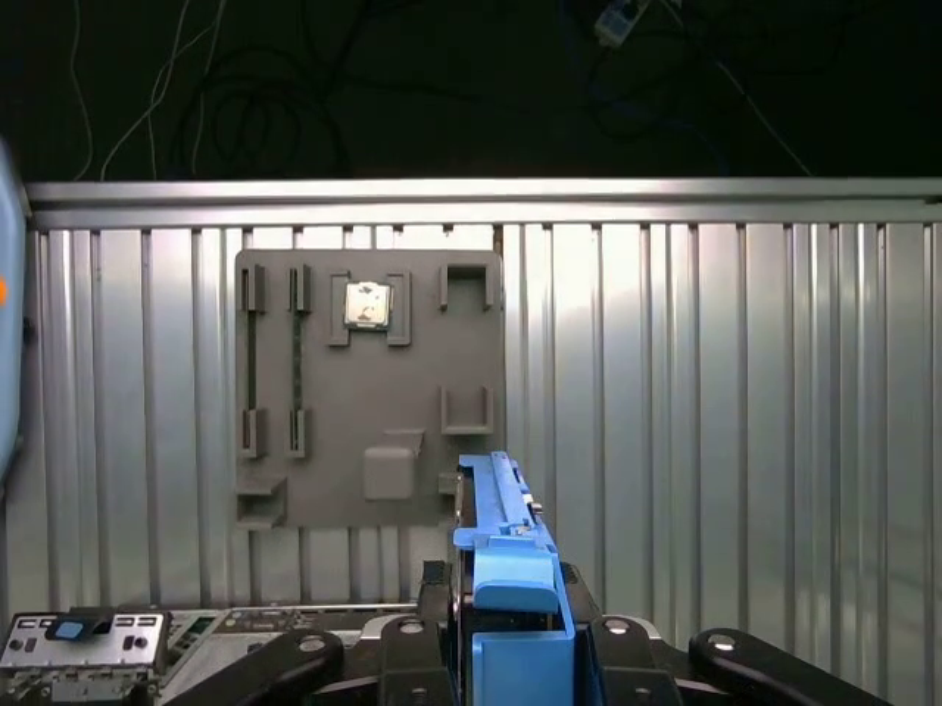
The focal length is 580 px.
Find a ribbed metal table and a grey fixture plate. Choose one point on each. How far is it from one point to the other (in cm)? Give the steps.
Ribbed metal table: at (705, 383), depth ≈ 46.9 cm
Grey fixture plate: at (370, 383), depth ≈ 45.3 cm
Offset in the image plane ≈ 26.8 cm
Depth offset = 46.9 − 45.3 = 1.6 cm
Straight-line distance = √(offset in the image plane² + depth offset²) = √(26.8² + 1.6²) = 26.8 cm
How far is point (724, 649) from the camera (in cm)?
10.3
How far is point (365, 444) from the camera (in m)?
0.45
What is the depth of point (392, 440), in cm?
44.4
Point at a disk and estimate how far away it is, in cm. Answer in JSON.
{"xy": [504, 567], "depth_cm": 12.2}
